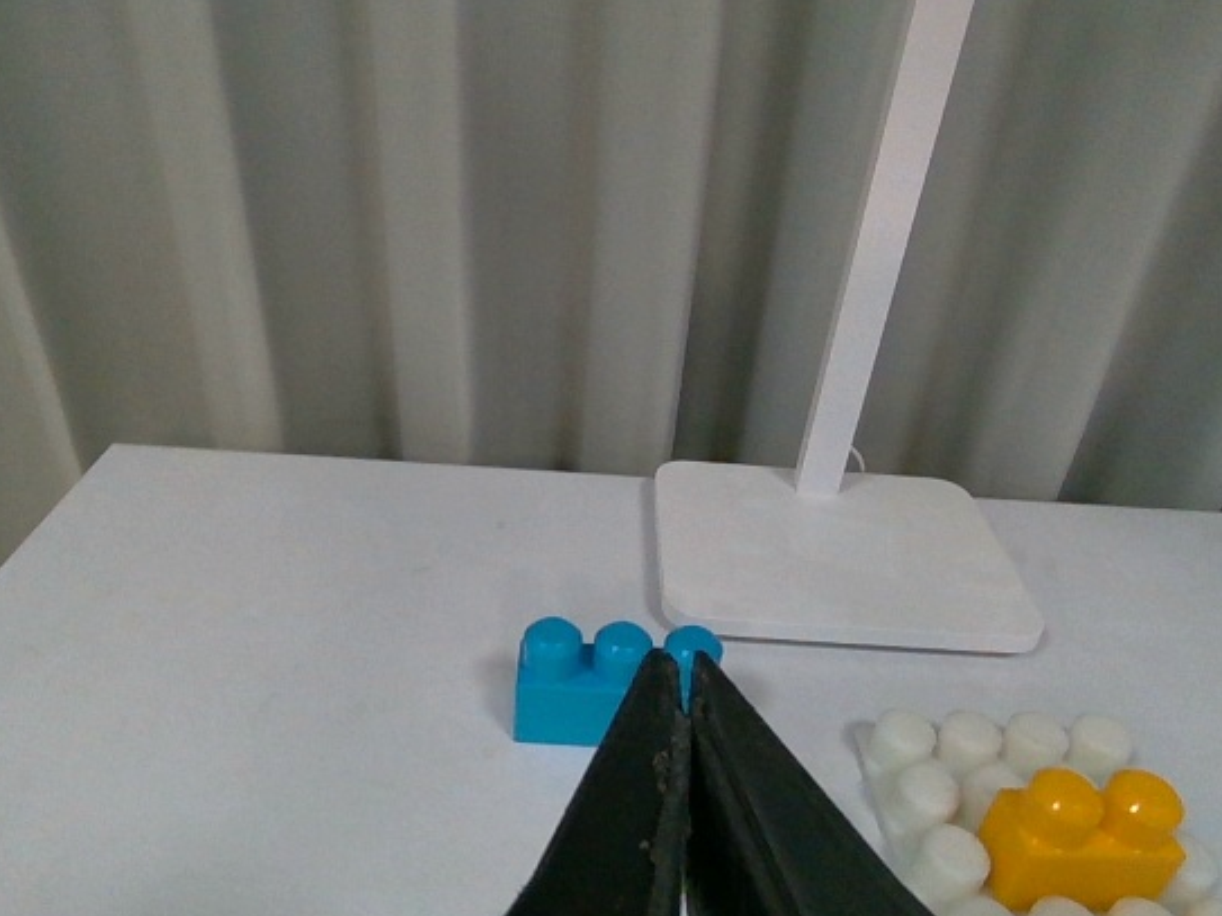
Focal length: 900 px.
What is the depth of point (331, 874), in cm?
36.8
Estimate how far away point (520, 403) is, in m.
0.677
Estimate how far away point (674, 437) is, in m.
0.670
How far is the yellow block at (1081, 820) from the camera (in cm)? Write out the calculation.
Physical size ≈ 5.1 cm
Edges: (1081, 775), (1081, 903)
Size in pixels = 903 - 775 = 128 px
Distance = focal length * physical size / size in pixels = 900 * 5.1 / 128 = 35.9 cm
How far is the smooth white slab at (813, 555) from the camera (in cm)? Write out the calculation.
Physical size ≈ 22.0 cm
Edges: (660, 545), (1014, 570)
Size in pixels = sqrt((1014 - 660)^2 + (570 - 545)^2) = 355 px
Distance = focal length * physical size / size in pixels = 900 * 22.0 / 355 = 55.8 cm
